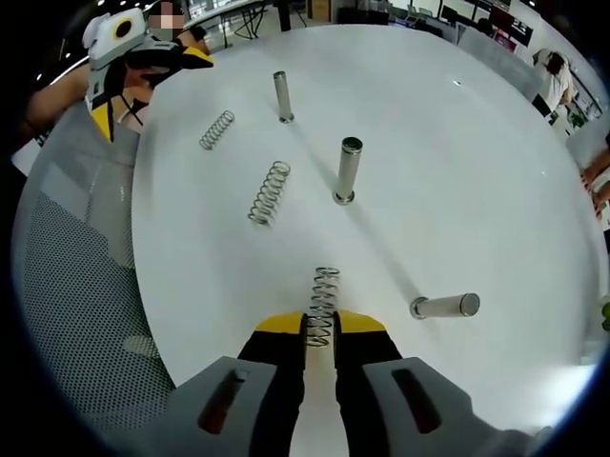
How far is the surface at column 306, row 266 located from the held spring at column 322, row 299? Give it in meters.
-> 0.024 m
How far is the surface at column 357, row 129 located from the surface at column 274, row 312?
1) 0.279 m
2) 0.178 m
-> 2)
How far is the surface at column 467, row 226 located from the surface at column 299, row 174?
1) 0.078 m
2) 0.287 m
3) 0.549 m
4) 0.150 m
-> 4)
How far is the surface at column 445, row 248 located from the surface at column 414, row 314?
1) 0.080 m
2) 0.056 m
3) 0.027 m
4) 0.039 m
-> 2)
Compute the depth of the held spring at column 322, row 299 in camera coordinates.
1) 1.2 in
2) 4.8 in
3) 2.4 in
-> 2)
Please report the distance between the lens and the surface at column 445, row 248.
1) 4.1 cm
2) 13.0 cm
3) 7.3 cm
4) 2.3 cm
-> 2)
